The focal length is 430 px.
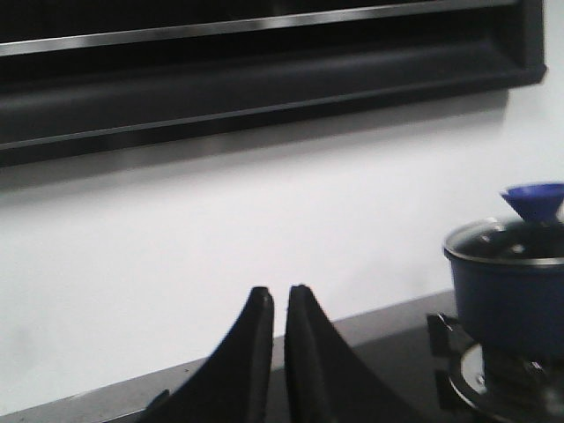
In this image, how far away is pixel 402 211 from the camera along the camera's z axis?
0.663m

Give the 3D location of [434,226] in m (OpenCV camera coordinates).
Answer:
(0.235, 0.050, 0.677)

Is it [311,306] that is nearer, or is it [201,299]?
[311,306]

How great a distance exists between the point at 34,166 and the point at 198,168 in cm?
19.8

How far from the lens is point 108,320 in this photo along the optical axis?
578mm

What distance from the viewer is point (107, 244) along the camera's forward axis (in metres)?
0.568

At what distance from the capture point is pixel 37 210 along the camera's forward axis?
0.546 m

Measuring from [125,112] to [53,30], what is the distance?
122mm

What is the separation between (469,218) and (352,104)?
11.14 inches

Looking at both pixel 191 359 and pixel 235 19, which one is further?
pixel 191 359

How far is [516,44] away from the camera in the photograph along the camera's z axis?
617 mm

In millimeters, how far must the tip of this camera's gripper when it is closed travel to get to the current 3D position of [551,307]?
299

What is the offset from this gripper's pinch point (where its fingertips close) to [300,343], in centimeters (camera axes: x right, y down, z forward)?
(0.4, -0.4, -3.3)

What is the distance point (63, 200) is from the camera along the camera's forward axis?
1.811 feet

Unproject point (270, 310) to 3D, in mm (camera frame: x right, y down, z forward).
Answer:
(-3, 26, 97)

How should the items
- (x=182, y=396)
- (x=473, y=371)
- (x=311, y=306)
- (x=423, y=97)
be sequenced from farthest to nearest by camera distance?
(x=423, y=97), (x=473, y=371), (x=311, y=306), (x=182, y=396)

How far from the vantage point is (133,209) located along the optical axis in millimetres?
573

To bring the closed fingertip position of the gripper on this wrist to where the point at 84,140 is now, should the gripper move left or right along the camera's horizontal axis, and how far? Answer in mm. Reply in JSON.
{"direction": "left", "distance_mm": 230}

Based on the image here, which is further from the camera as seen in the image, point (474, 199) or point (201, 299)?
point (474, 199)

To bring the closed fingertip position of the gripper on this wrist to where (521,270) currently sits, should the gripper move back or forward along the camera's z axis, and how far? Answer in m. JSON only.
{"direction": "forward", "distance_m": 0.217}

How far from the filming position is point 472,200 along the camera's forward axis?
2.255 ft

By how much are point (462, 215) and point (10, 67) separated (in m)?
0.643

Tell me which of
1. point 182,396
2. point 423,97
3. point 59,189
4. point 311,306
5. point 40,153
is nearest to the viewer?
point 182,396

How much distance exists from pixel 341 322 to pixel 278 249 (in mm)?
145

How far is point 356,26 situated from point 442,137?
21.7 centimetres

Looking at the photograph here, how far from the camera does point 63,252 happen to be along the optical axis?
55.7 centimetres

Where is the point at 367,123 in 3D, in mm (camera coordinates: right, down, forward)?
(124, -103, 641)
